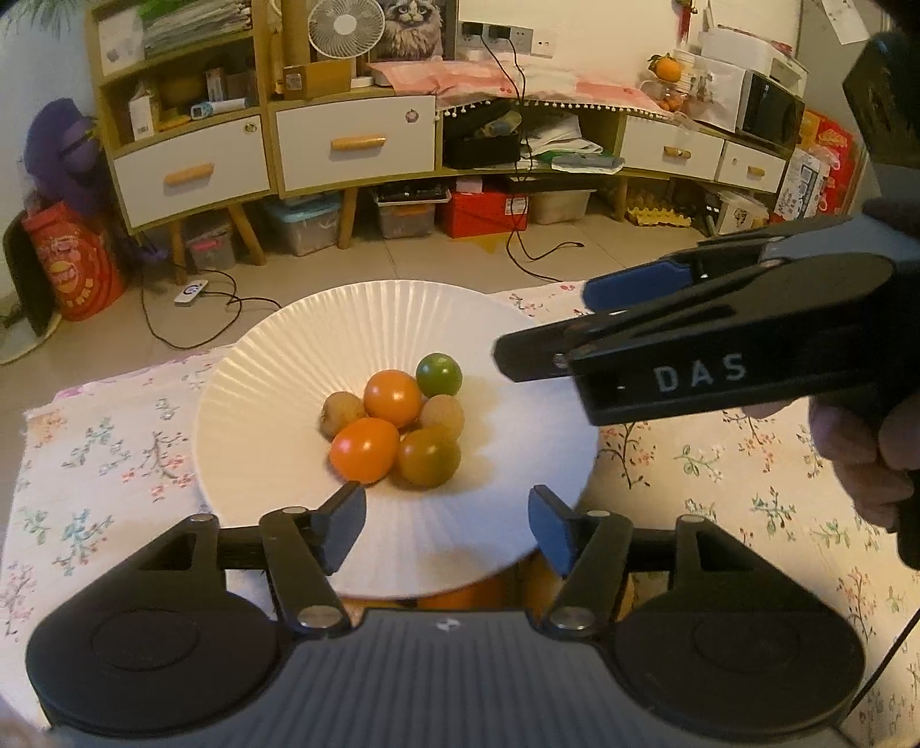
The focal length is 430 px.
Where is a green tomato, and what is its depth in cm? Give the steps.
Position in the image: (439, 375)
Edges: (415, 376), (461, 372)
Apparent size = sqrt((461 - 415)**2 + (376 - 372)**2) = 46 px
Actual size ~ 2.6 cm
Depth = focal length * actual size / apparent size = 430 * 2.6 / 46 = 24.3 cm
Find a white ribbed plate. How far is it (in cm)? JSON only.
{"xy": [260, 445], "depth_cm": 20.8}
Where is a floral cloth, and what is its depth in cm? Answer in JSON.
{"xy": [107, 473], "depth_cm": 20.7}
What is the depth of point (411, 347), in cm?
27.5
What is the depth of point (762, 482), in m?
0.221
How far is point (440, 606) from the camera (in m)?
0.154
